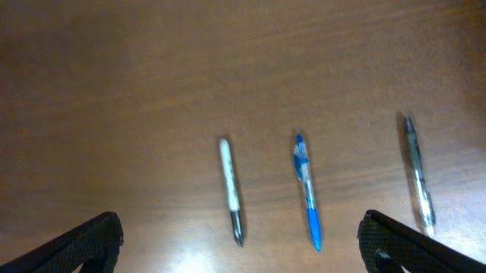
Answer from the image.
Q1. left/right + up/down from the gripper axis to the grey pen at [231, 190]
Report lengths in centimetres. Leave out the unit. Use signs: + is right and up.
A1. -1.3, -11.7

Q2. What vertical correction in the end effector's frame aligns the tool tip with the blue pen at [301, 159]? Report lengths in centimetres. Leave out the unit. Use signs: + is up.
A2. -7.4

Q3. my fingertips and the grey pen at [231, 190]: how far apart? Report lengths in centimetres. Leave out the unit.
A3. 20.5

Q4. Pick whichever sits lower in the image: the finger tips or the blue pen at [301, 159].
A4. the finger tips

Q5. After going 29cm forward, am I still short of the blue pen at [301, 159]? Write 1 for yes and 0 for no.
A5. 0

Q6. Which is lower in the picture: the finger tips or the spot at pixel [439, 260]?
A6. the spot at pixel [439, 260]

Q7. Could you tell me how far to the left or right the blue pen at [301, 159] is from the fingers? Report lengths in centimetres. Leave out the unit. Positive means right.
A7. 6.6

